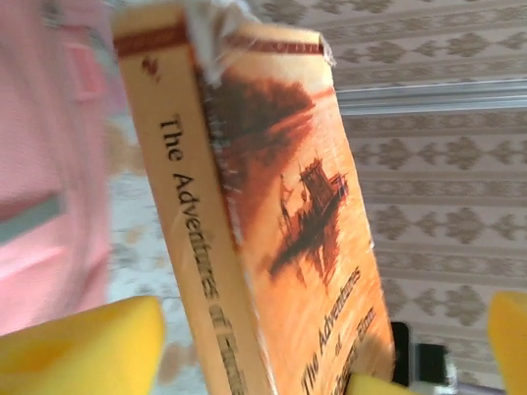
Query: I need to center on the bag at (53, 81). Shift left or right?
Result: From what I can see, left.
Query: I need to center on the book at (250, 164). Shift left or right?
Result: From what I can see, left.
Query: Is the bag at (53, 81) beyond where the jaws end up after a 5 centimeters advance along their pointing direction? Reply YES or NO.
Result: YES
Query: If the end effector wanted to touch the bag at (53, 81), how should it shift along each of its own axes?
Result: It's 14.1 centimeters left, 2.7 centimeters up and 12.9 centimeters forward in the gripper's frame.
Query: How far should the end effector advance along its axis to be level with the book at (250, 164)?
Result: 1.4 centimeters in the pointing direction.
